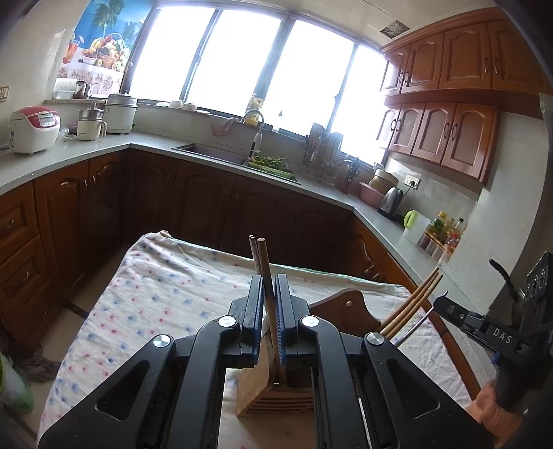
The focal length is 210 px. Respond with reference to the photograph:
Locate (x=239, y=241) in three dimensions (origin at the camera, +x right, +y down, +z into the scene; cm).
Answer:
(-16.5, 9.4, 131.5)

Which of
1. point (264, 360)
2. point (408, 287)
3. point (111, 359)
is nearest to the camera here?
point (264, 360)

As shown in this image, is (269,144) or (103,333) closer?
(103,333)

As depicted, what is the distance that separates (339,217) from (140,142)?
1.32m

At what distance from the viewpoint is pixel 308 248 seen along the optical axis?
1328 mm

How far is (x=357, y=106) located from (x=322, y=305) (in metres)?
2.00

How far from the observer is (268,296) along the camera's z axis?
0.12 m

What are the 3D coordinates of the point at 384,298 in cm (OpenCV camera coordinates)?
(33.1, 20.1, 50.4)

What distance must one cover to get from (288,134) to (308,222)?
0.80 metres

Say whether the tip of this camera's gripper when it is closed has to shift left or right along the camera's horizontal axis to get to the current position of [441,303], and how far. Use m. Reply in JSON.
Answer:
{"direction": "right", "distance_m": 0.179}

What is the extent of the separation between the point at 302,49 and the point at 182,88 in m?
1.13

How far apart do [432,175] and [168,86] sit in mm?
2309

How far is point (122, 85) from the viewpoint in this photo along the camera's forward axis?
134.9 cm

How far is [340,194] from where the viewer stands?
4.600 feet

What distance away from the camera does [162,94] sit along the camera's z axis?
1.52 metres

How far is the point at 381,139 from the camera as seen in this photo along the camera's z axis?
4.797 ft

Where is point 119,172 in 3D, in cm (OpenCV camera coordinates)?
(-87.1, -32.5, 102.4)

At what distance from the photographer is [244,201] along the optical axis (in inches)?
47.13

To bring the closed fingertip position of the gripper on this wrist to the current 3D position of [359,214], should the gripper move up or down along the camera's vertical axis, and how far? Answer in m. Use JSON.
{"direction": "up", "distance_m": 0.105}

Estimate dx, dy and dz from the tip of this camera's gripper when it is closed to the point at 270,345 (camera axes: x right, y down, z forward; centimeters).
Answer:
(0.4, 6.2, 2.4)

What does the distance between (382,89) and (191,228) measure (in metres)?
1.84

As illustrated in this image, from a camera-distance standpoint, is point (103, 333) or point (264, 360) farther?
point (103, 333)

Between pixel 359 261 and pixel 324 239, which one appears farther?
pixel 324 239

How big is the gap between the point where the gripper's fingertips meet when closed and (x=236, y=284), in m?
0.29

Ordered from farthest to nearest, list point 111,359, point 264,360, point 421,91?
point 421,91
point 111,359
point 264,360

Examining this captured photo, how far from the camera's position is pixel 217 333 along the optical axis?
6.9 centimetres

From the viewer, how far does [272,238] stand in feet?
4.28
